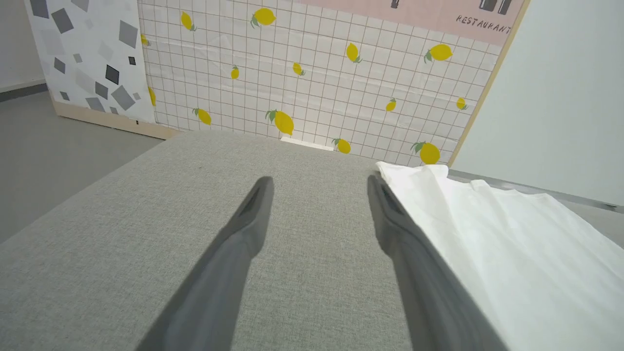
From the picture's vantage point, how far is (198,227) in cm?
25.6

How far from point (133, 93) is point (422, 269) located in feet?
4.193

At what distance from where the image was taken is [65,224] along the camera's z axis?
23.5 centimetres

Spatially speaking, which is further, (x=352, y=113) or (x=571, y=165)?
(x=571, y=165)

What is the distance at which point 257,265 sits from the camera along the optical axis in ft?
0.741

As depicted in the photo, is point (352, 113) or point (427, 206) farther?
point (352, 113)

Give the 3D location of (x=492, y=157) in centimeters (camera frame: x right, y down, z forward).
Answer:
(84.7, -4.9, 109.3)

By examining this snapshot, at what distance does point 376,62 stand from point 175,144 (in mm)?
696

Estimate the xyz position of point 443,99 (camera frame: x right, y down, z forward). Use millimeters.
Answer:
(477, -245, 848)

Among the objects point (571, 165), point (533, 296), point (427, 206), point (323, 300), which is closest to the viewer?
point (323, 300)

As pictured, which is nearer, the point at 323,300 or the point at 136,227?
the point at 323,300

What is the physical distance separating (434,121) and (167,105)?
1.086 metres

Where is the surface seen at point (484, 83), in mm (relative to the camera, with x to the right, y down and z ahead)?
(599, -289, 805)

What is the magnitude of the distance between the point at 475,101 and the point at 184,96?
1120 millimetres

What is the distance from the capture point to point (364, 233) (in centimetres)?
27.9

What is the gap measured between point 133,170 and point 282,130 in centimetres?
69.9

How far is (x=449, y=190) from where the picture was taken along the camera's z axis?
39.3cm

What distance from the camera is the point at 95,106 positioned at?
3.516 ft

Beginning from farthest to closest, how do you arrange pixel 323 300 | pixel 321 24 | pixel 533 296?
pixel 321 24 → pixel 533 296 → pixel 323 300

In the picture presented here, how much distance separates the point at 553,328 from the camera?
207mm

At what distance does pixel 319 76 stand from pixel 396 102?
0.977 ft

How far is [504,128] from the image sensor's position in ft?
3.361

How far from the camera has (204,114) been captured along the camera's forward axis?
3.327 ft
